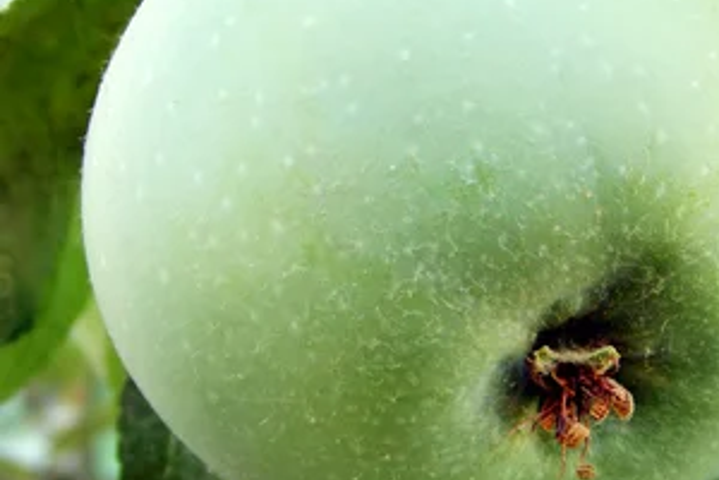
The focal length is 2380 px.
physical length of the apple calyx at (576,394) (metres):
0.011
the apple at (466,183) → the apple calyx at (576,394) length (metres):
0.023
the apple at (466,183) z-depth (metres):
0.184
